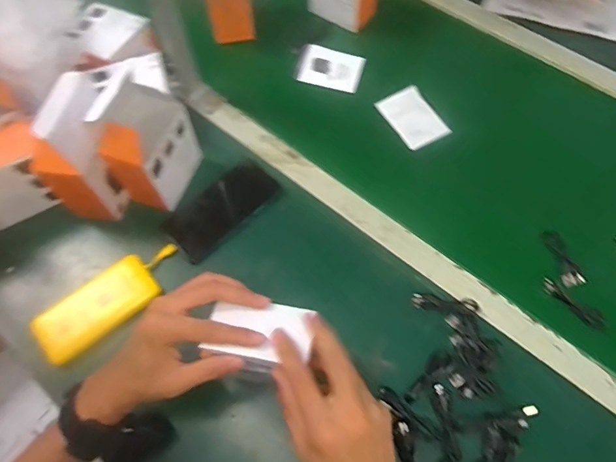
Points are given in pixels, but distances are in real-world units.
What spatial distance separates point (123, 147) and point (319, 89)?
405 millimetres

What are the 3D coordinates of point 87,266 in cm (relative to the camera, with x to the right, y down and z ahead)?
(-27.7, 4.5, 55.9)

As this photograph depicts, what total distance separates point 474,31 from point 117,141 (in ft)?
1.98

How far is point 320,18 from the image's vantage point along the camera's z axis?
0.76m

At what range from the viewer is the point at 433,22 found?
74.6cm

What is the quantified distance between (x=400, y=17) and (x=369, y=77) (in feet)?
0.35

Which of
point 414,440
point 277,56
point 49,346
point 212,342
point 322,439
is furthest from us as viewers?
point 277,56

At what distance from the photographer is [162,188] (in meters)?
0.56

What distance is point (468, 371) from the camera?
488 mm

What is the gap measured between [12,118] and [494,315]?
61.5 centimetres

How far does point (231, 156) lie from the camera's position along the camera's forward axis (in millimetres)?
609

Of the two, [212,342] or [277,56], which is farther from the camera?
[277,56]

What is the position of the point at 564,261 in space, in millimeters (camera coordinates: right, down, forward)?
(324, 39, 561)

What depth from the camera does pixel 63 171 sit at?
49.6cm

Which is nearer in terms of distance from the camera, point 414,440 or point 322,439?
point 322,439

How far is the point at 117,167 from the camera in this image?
20.77 inches

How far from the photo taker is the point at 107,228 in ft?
1.92

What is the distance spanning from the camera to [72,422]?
0.40 m

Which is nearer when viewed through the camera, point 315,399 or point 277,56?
point 315,399

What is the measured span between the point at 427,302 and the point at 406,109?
0.31 meters

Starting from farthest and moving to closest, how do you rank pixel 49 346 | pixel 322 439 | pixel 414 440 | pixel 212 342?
pixel 49 346 > pixel 414 440 > pixel 212 342 > pixel 322 439

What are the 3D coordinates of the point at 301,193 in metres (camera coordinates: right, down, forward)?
(-0.009, -0.050, 0.591)

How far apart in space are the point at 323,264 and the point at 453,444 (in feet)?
0.81
